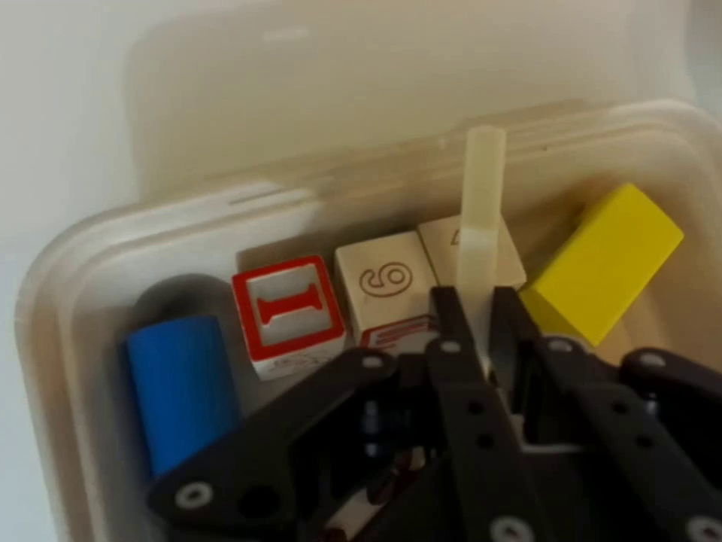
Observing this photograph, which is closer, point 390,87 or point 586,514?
point 586,514

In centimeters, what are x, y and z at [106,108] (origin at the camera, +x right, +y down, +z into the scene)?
(-9.9, -6.3, 21.7)

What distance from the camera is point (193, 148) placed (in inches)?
8.63

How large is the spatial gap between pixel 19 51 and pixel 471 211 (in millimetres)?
187

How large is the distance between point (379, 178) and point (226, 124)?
83mm

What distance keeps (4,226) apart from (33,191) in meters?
0.02

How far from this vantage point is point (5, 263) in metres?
0.20

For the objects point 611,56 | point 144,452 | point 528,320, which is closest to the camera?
point 528,320

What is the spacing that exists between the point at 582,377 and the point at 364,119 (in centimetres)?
15.4

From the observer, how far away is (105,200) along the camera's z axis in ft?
0.69

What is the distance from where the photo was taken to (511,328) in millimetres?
143

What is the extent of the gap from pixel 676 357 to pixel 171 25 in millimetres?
220

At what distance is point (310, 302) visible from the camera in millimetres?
180

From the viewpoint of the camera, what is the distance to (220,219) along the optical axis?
0.534ft

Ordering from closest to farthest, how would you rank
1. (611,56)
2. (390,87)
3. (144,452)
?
(144,452)
(390,87)
(611,56)

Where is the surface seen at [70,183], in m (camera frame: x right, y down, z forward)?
(-0.109, -0.033, 0.209)

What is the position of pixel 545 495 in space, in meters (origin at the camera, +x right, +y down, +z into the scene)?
(0.028, 0.034, 0.084)

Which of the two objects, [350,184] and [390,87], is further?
[390,87]

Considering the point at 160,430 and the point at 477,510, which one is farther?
the point at 160,430

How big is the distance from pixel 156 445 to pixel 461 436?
0.11 metres

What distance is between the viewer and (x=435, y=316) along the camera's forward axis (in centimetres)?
15.1

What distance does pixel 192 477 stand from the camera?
0.288 feet

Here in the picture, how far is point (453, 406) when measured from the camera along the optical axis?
0.320ft
